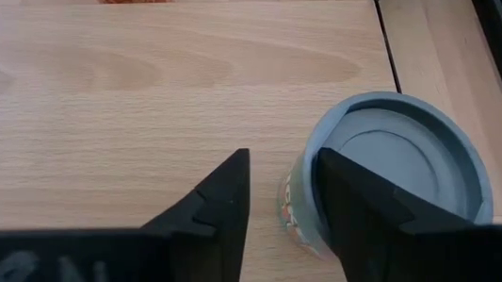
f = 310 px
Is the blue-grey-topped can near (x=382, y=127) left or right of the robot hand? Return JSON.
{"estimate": "right"}
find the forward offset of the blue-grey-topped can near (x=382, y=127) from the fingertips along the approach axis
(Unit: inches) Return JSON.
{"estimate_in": 0.5}
